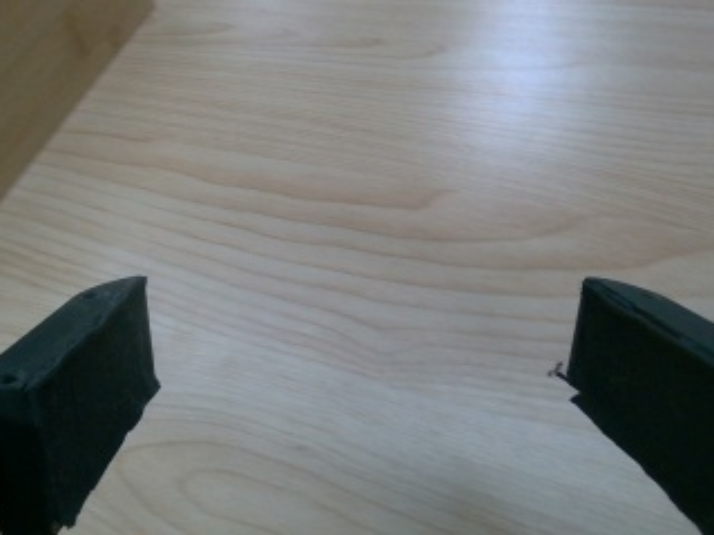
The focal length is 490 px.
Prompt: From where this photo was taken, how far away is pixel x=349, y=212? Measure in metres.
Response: 0.193 metres

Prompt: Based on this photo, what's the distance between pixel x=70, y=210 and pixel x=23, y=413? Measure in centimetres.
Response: 16.7 centimetres

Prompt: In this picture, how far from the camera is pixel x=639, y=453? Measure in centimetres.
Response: 7.9 centimetres

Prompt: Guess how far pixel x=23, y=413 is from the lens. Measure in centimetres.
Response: 5.5 centimetres

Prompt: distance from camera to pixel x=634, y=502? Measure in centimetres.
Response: 13.7 centimetres

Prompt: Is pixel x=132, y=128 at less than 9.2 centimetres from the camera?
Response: No

